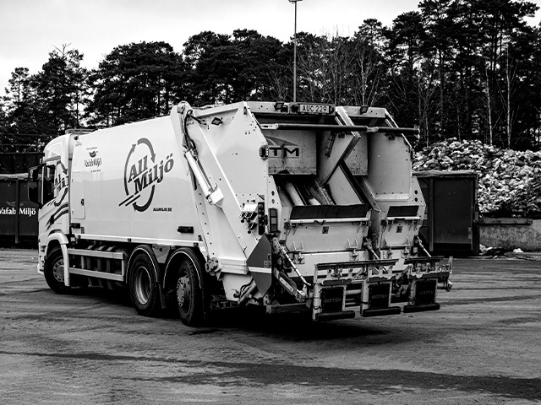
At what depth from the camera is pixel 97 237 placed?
1390cm

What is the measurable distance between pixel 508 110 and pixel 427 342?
153ft

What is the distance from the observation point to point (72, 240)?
14.9m

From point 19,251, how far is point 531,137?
43.3 meters

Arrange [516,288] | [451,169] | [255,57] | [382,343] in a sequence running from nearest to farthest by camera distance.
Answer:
[382,343], [516,288], [451,169], [255,57]

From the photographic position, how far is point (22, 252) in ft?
91.6

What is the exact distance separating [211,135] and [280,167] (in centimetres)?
102

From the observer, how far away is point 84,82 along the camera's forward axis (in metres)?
67.0

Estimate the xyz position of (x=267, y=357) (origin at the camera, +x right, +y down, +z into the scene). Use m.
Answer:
(-0.03, 1.77, 9.24)

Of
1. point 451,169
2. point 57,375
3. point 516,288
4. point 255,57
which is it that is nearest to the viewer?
point 57,375

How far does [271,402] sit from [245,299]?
10.5ft

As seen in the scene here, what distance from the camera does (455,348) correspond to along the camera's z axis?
967 cm

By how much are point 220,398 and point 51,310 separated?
6.97m

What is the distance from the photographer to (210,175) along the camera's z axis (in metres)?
10.7

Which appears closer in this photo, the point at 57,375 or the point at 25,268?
the point at 57,375

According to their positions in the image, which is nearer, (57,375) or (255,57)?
(57,375)

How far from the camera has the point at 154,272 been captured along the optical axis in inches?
474

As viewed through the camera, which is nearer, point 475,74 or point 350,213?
point 350,213

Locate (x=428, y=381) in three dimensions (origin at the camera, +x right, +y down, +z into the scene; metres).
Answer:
(1.53, 1.74, 7.85)

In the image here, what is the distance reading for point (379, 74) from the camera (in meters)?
57.1

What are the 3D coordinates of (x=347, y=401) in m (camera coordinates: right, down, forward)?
(0.68, 1.75, 7.13)

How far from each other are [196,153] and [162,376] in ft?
12.3

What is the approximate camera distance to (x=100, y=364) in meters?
8.81
